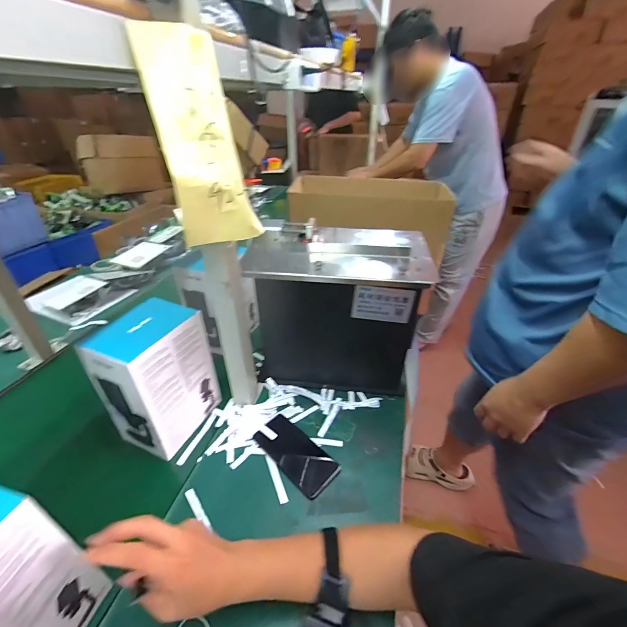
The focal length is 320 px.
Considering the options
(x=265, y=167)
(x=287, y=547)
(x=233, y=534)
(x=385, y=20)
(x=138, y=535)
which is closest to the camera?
(x=138, y=535)

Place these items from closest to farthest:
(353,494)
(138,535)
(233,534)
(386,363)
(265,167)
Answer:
(138,535) < (233,534) < (353,494) < (386,363) < (265,167)

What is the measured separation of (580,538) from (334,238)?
0.911 m

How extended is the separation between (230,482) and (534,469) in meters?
0.662

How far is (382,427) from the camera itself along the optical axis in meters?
0.627

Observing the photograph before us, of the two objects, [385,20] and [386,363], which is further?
[385,20]

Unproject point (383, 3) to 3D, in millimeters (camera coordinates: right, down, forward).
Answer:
(367, -1637, 1687)

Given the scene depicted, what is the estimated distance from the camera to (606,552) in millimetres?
1286

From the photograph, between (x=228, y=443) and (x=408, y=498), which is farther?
(x=408, y=498)

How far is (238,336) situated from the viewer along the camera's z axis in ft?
1.823

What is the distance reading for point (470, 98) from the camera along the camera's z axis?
4.049 ft

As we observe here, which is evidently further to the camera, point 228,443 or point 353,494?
point 228,443

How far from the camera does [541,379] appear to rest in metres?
0.506

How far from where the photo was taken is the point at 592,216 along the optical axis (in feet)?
1.517

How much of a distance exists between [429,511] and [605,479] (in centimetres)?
78.8

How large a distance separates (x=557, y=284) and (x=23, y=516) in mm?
756

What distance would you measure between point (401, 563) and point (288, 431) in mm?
290

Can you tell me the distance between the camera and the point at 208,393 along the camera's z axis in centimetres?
63.9

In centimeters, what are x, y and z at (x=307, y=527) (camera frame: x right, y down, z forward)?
(-0.9, 32.3, 48.3)

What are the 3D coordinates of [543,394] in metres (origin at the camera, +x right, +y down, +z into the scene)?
(0.372, 0.132, 0.516)

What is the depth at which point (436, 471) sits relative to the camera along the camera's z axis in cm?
128.3

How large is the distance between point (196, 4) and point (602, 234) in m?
0.580

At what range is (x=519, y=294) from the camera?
635mm
